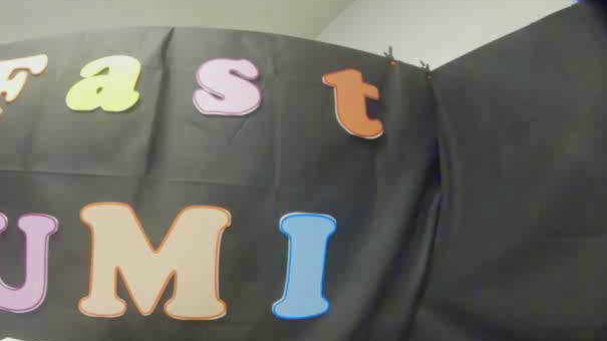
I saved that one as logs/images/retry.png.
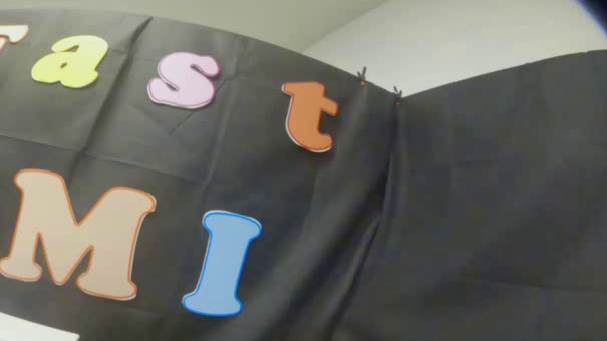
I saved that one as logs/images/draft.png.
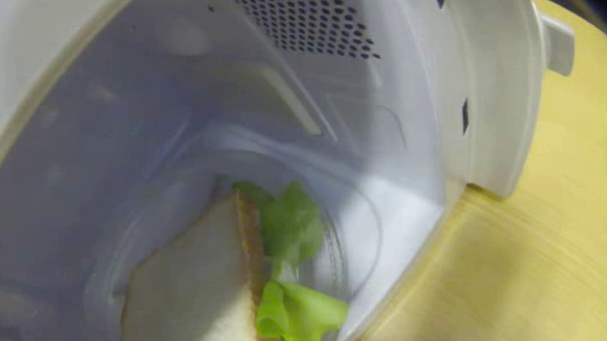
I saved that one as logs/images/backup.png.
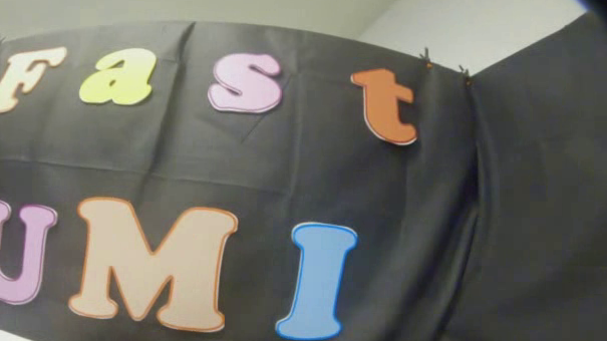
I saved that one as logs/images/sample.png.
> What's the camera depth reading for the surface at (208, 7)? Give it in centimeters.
roughly 165.5 cm
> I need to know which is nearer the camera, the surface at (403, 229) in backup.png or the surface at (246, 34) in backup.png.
the surface at (246, 34) in backup.png
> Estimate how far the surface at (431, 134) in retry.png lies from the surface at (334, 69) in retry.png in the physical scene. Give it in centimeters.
roughly 38.6 cm
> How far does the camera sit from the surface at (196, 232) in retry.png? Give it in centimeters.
roughly 71.5 cm
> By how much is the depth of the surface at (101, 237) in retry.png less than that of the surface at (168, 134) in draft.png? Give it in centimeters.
15.4 cm
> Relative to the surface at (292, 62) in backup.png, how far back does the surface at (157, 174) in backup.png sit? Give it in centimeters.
roughly 14.0 cm
